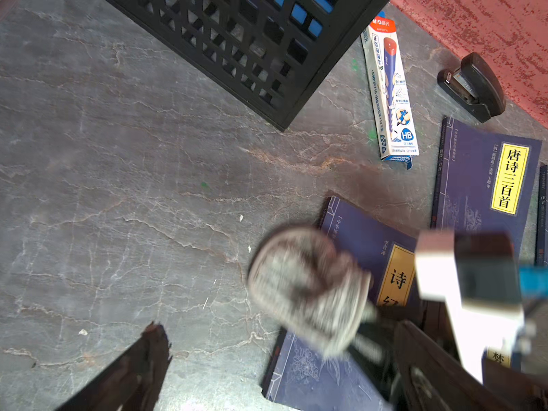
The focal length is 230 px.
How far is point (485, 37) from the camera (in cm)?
37.0
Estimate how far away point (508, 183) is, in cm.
32.3
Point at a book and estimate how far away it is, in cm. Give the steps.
Pixel: (486, 163)
Opposite edges: (436, 177), (530, 197)
Size in the image = sqrt((530 - 436)^2 + (197 - 177)^2) = 96 px
Real size: about 13.4 cm
Depth = focal length * real size / size in the image = 230 * 13.4 / 96 = 32.1 cm
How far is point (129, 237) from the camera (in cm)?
19.1
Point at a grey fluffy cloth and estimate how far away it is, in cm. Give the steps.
Pixel: (308, 283)
Opposite edges: (261, 247), (359, 323)
Size in the image = sqrt((359 - 261)^2 + (323 - 247)^2) = 124 px
Real size: about 10.0 cm
Depth = focal length * real size / size in the image = 230 * 10.0 / 124 = 18.5 cm
